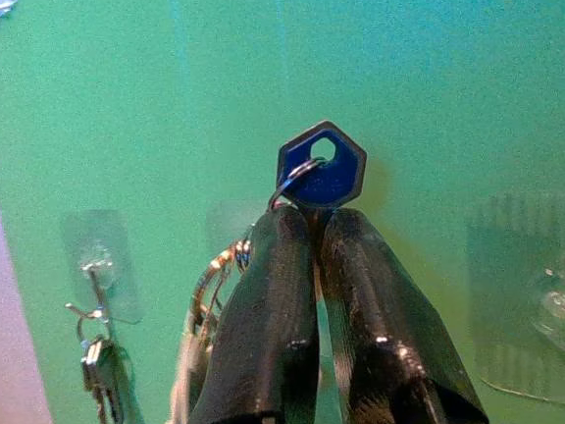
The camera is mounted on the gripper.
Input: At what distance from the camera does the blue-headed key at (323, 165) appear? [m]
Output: about 0.098 meters
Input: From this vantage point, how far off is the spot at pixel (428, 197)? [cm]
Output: about 10.6 centimeters
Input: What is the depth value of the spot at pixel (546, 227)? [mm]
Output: about 96 millimeters
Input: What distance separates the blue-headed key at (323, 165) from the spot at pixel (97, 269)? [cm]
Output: about 14.8 centimeters
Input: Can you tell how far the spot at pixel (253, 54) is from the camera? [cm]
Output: about 12.3 centimeters
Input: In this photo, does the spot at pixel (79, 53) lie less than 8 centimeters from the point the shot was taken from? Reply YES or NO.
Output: NO
